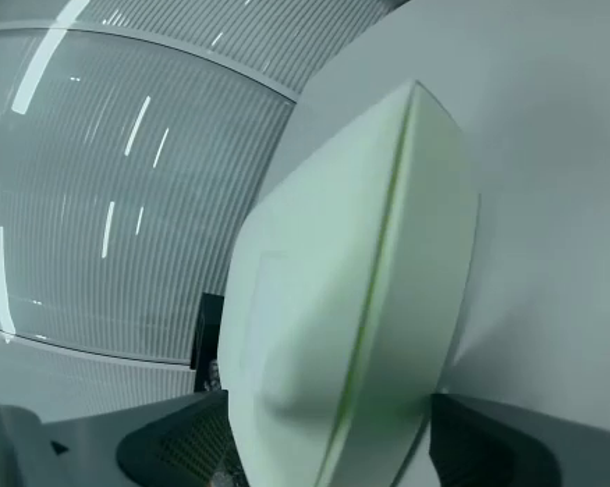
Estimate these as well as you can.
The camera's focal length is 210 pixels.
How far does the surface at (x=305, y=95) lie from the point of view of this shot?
0.536 m
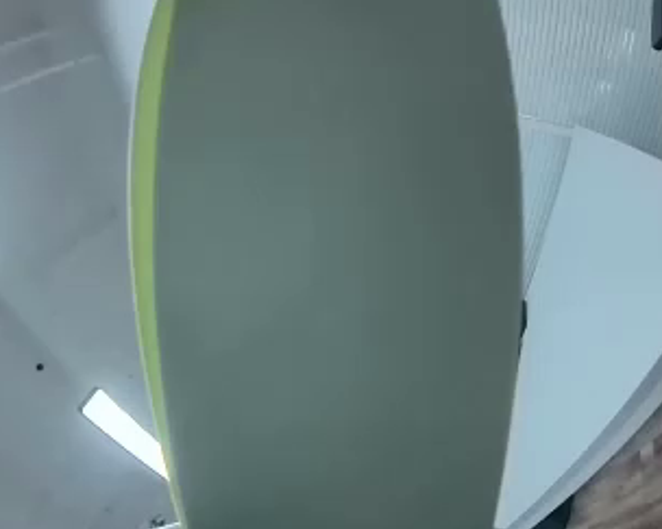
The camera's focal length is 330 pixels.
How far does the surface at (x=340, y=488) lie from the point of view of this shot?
0.052 m
